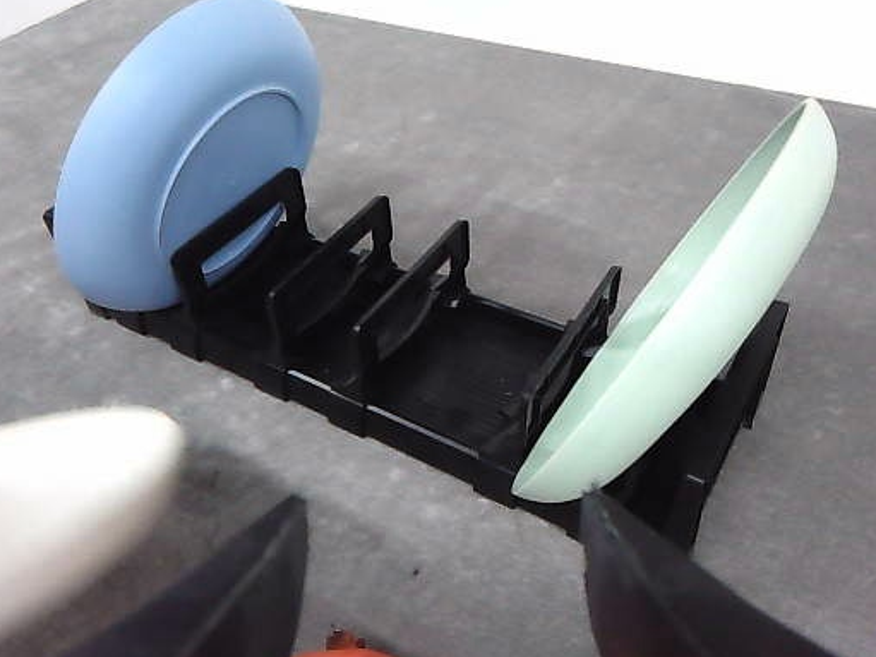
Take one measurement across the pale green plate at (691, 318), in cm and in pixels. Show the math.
Actual size: about 16.7 cm
Edge pixels: (554, 501), (832, 129)
Apparent size = sqrt((832 - 554)^2 + (501 - 129)^2) = 464 px
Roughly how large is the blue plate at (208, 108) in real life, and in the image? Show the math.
Actual size: about 18.4 cm
Edge pixels: (64, 271), (297, 25)
Apparent size = sqrt((297 - 64)^2 + (271 - 25)^2) = 339 px
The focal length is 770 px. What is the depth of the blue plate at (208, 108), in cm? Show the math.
Distance = focal length * actual size / apparent size = 770 * 18.4 / 339 = 41.8 cm
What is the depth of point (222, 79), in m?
0.39
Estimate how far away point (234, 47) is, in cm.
38.9
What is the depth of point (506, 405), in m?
0.43
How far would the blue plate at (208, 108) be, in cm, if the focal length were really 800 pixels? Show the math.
Distance = focal length * actual size / apparent size = 800 * 18.4 / 339 = 43.4 cm
